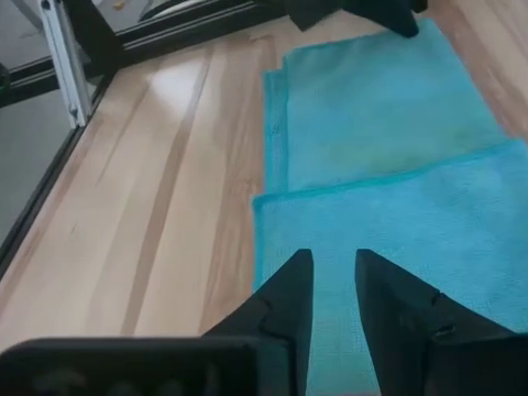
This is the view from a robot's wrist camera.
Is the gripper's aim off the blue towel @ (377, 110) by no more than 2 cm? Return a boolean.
false
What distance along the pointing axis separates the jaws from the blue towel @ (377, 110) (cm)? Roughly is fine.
18 cm
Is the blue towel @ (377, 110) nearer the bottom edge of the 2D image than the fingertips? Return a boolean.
false
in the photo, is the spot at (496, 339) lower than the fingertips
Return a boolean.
true
